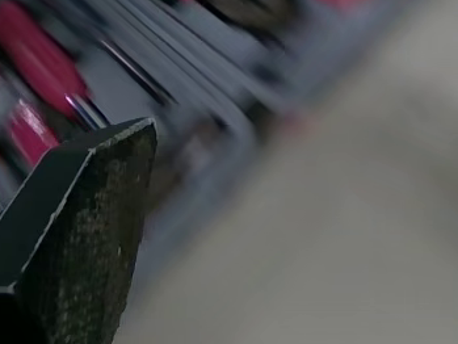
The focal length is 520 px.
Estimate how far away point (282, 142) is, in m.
0.20
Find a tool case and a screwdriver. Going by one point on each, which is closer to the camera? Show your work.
Tool case: at (222, 71), depth ≈ 21.5 cm
Screwdriver: at (36, 54), depth ≈ 26.0 cm
Compare the depths: 21.5 < 26.0
Answer: tool case
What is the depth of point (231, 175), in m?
0.21
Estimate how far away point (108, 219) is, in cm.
7.3
